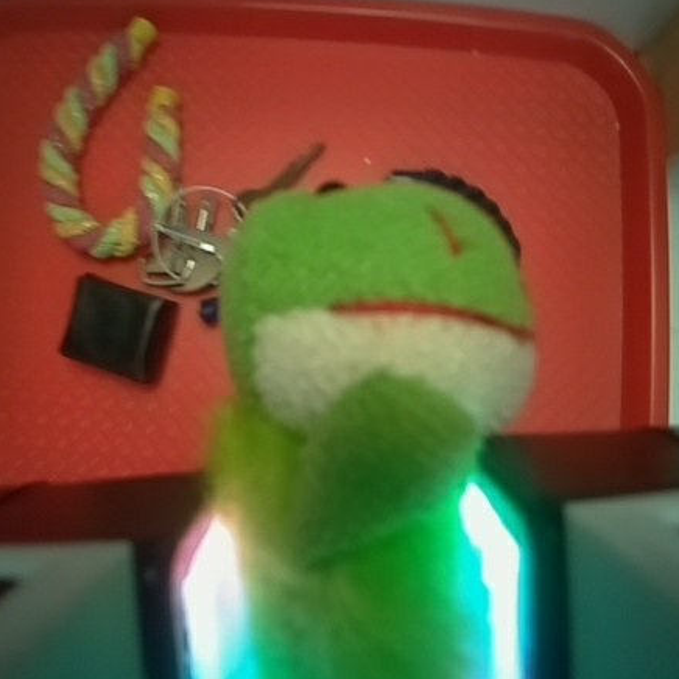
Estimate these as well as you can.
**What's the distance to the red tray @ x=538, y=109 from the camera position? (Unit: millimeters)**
approximately 280 mm

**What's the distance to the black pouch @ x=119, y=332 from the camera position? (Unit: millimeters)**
approximately 244 mm

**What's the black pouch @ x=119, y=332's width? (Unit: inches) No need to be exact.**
approximately 2 in

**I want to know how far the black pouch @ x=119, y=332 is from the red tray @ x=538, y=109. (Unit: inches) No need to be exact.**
approximately 10 in

